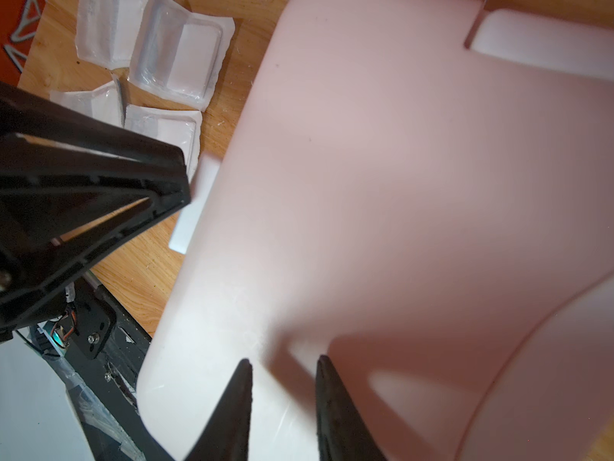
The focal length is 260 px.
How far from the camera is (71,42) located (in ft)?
1.103

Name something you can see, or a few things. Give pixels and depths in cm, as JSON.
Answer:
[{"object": "lid", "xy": [403, 179], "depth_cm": 9.3}]

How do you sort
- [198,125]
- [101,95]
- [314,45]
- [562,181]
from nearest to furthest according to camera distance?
1. [562,181]
2. [314,45]
3. [198,125]
4. [101,95]

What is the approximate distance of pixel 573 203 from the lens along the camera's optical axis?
0.082 m

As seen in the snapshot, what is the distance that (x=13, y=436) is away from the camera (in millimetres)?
372

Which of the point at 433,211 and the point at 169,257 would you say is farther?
the point at 169,257

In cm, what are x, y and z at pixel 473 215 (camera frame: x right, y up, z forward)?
(5.3, 0.5, 8.8)

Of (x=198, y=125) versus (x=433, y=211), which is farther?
(x=198, y=125)

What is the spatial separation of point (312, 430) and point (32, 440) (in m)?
0.541

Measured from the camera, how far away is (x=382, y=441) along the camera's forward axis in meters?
0.093

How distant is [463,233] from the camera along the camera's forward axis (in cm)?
8.9

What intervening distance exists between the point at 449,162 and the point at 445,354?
2.32 inches

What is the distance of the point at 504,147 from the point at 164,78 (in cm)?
34.1

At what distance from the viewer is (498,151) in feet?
0.284

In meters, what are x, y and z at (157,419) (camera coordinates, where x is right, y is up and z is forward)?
(-0.070, -0.082, 0.116)

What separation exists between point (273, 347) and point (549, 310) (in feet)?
0.294

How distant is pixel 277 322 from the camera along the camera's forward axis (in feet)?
0.335

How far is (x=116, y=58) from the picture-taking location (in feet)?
1.014
